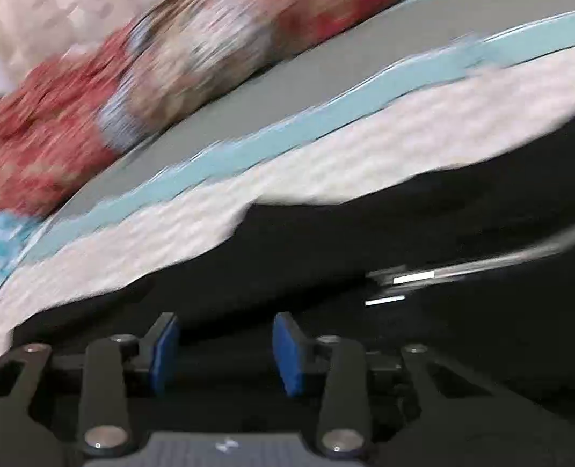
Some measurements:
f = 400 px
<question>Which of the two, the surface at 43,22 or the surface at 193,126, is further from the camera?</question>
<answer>The surface at 43,22.</answer>
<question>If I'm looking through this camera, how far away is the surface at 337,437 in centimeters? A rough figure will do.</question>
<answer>~6 cm.</answer>
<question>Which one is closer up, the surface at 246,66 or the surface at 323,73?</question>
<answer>The surface at 323,73.</answer>
